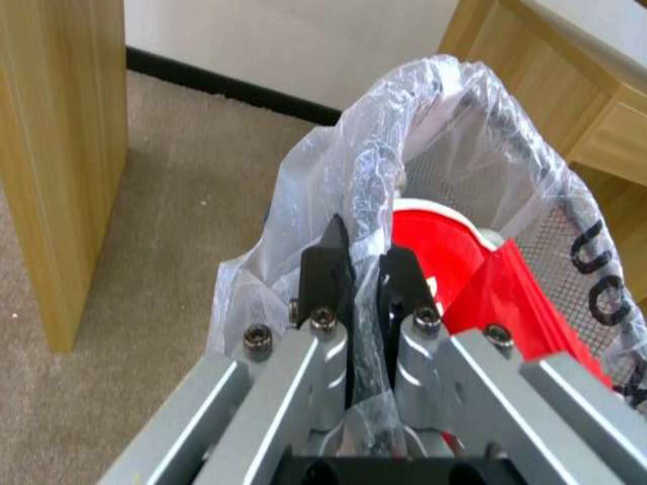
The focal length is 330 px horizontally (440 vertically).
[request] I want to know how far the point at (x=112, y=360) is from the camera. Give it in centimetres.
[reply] ~47.6 centimetres
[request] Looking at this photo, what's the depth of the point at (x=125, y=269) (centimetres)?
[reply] ~56.0 centimetres
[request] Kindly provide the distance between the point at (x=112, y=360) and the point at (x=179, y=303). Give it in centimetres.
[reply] ~11.7 centimetres
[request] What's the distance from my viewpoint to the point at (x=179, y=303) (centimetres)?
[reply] ~56.1 centimetres
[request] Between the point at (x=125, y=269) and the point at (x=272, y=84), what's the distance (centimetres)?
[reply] ~57.8 centimetres
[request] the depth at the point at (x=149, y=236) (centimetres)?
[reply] ~61.1 centimetres
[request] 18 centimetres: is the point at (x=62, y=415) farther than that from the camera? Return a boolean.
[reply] True
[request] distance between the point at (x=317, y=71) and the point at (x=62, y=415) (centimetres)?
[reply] ~82.3 centimetres
